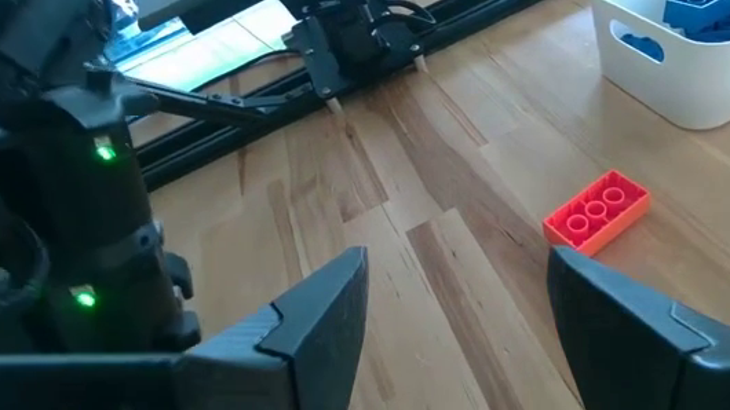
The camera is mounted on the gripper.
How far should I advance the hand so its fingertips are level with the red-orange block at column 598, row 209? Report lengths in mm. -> 177
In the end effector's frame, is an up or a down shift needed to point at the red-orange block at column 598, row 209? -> down
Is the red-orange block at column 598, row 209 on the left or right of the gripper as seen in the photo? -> right
